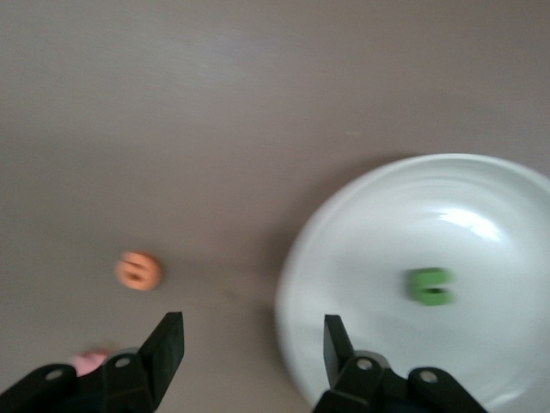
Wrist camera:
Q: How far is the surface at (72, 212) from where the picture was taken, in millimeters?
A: 236 millimeters
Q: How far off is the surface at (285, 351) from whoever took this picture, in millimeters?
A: 238 millimeters
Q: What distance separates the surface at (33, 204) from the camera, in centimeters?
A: 23.8 centimeters
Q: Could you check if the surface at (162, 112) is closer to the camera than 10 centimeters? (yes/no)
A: no
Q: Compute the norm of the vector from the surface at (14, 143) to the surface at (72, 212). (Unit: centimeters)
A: 6.3 centimeters
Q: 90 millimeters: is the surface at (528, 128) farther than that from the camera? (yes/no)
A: yes
